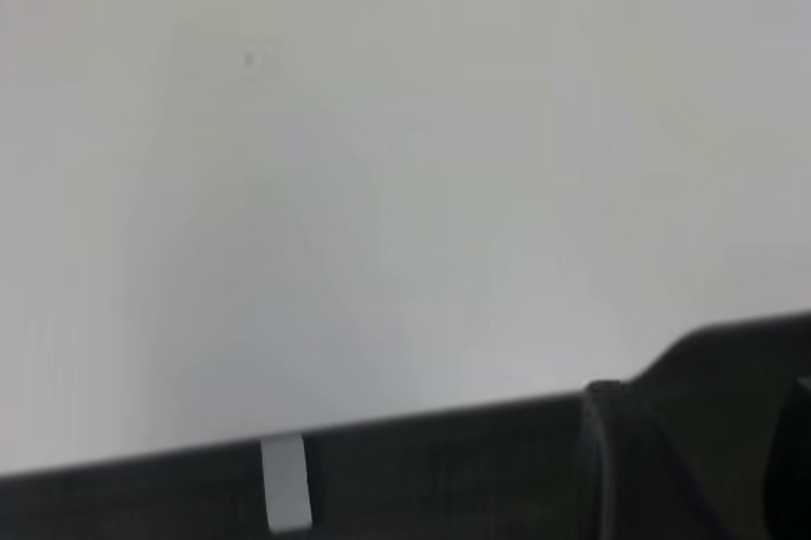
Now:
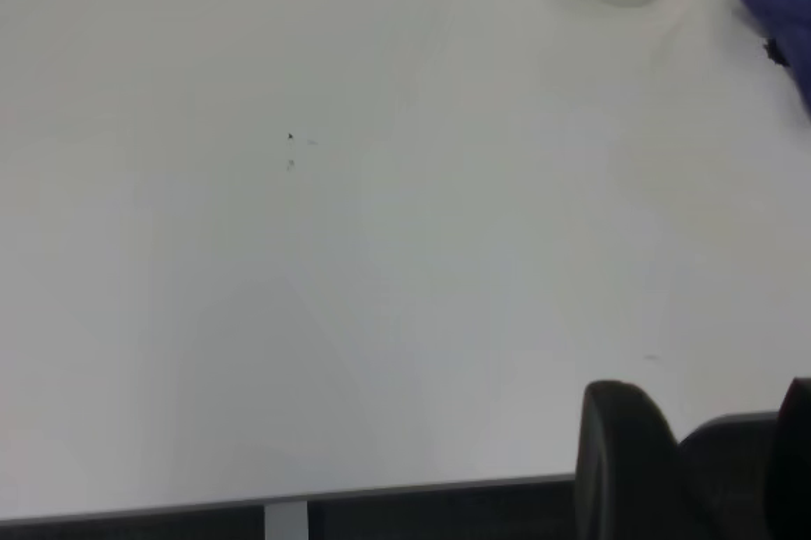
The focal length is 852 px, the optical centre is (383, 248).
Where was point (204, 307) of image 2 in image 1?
[172, 244]
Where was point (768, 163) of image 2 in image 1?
[745, 58]
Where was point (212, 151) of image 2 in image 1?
[167, 77]
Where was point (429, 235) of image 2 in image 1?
[399, 155]
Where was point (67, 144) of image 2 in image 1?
[12, 78]
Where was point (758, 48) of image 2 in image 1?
out of view
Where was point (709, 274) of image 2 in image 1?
[686, 178]
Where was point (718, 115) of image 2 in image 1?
[693, 8]
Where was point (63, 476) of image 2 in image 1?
[44, 424]
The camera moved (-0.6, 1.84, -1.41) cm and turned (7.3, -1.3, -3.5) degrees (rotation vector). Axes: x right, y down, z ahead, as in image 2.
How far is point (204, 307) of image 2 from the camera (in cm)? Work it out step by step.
In image 1: (172, 244)
Lens distortion: small
With the camera's turn undone = (172, 244) rotated by (-7.3, 1.3, 3.5) degrees = (188, 340)
Disparity in y = 340 - 307 = 33 px
Pixels from centre = 340 - 248 = 92 px
Depth = (focal length * move down - pixels from centre * move ahead) / disparity = (852 * 1.84 - 92 * (-1.41)) / 33 = (1567.68 - (-129.72)) / 33 = 1697.4 / 33 = 51.4 cm
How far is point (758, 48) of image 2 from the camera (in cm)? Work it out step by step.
In image 1: out of view, so can't triangulate
Estimated depth ~ 59.2 cm
